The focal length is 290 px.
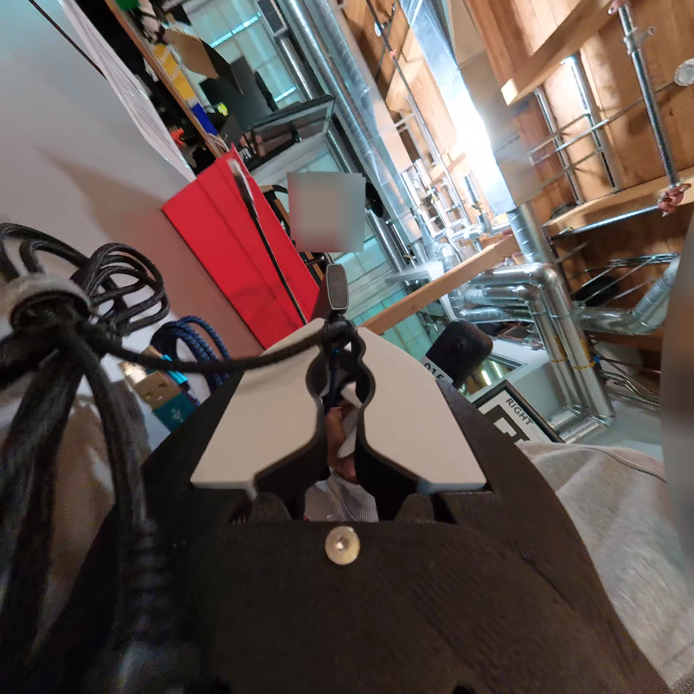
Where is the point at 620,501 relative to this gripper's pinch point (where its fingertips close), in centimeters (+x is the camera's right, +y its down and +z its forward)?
(27.7, 16.4, 14.8)

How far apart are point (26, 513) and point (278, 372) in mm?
71

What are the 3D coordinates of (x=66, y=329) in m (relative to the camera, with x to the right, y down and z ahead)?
(-0.090, -0.006, 0.093)

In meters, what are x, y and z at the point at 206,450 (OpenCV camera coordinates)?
(-0.034, 0.025, 0.071)

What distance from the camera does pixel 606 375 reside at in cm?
283.3

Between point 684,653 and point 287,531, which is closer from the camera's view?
point 287,531

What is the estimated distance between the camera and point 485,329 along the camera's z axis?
4.404 metres

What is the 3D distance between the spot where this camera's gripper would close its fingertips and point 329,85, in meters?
6.456

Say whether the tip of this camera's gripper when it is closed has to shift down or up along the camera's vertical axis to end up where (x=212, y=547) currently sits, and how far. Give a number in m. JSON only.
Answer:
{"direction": "down", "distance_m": 0.044}

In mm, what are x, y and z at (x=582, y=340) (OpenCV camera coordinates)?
(2017, -54, 2494)

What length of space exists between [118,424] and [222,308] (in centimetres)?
27.5

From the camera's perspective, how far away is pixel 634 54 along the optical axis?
1.515 m

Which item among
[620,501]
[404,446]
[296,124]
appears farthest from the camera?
[296,124]

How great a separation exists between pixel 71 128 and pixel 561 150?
12.081ft

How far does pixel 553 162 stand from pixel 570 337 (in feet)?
5.712

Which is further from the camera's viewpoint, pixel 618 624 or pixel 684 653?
pixel 684 653

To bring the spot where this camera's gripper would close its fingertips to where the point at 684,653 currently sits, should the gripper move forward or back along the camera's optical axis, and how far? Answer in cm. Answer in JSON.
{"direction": "forward", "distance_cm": 5.0}

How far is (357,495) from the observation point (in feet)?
1.069

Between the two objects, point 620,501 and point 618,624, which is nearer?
point 618,624

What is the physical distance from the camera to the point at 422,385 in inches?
3.54

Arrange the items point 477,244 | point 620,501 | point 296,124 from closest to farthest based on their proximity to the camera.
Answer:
point 620,501 < point 296,124 < point 477,244

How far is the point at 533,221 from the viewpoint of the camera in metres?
2.524

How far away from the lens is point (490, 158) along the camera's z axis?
241.3 centimetres

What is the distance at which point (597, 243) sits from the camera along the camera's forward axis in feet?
9.343

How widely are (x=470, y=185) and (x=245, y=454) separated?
11.243ft

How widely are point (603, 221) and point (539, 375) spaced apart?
1564 mm

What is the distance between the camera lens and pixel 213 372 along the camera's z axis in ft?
0.295
